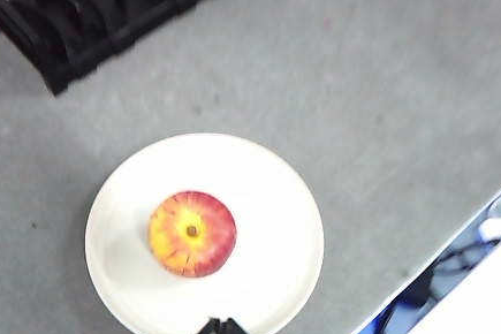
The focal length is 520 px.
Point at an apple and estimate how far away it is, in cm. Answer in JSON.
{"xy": [191, 226], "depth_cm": 39.6}
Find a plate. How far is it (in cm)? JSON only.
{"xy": [267, 280], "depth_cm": 44.5}
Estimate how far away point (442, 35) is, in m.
0.567
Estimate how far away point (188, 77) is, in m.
0.532
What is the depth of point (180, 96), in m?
0.522
